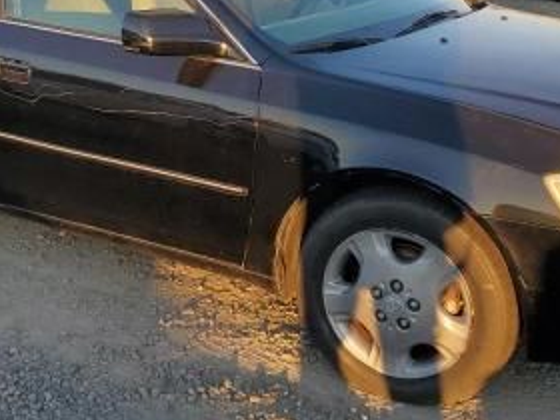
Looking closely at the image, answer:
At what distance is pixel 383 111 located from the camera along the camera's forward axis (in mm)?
2971

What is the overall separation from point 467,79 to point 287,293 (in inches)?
37.2

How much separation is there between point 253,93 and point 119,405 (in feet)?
3.59

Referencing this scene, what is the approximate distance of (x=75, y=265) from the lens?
4.11 m

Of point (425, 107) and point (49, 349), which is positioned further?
point (49, 349)

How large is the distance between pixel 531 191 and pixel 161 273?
1.78 meters

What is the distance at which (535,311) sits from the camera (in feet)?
9.50

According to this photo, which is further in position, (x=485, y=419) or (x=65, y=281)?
(x=65, y=281)

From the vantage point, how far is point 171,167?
3338 mm

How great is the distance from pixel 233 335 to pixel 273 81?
1003 millimetres

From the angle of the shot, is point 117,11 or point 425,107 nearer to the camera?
point 425,107

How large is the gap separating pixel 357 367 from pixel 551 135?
0.99 metres

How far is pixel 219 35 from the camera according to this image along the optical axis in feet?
10.5

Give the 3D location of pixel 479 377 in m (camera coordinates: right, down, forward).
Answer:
(0.61, 0.51, 3.03)

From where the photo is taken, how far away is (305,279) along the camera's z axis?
3209 millimetres

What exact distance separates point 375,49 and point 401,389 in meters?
1.14

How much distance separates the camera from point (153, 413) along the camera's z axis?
10.2ft

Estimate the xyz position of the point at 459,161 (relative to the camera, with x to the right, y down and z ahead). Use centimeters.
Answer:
(53, -15, 286)

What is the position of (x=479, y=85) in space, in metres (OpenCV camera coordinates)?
(0.63, -0.39, 3.04)

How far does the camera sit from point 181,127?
3.27m

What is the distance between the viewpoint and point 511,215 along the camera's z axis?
282cm
